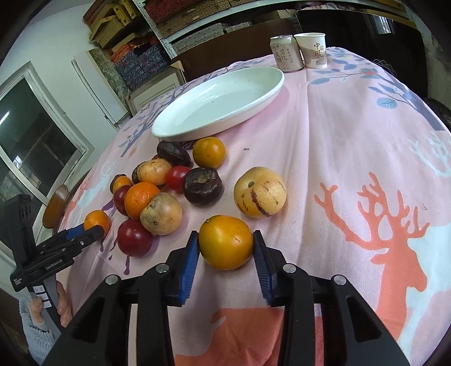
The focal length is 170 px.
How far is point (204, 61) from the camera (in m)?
0.958
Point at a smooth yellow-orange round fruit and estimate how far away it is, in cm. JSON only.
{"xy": [225, 241], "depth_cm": 10.3}
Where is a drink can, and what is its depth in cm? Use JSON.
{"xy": [285, 55], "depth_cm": 27.7}
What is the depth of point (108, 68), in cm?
101.9
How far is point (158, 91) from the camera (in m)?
1.151
